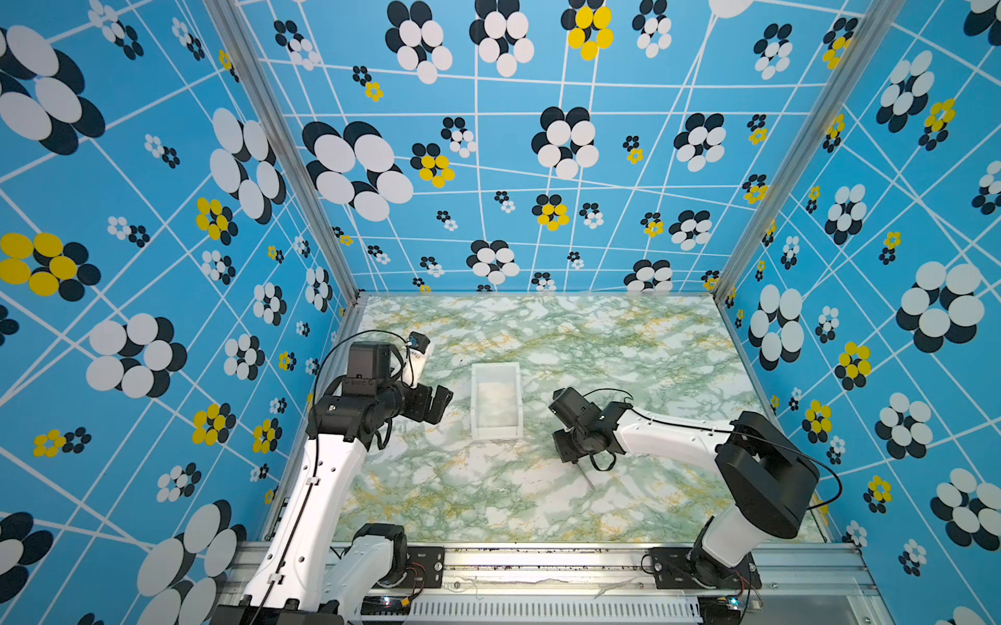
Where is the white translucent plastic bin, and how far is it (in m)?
(497, 402), 0.982 m
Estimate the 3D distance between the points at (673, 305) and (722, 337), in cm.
16.9
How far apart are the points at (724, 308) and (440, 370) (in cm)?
92.6
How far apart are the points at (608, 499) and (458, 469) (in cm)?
33.9
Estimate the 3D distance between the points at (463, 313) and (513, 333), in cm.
17.0
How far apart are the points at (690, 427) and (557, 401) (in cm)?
25.1
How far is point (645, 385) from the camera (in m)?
1.018
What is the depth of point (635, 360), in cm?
106.7
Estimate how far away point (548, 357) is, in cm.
107.6
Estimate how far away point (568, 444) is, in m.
0.804
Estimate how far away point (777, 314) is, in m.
1.003
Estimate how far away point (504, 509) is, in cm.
82.3
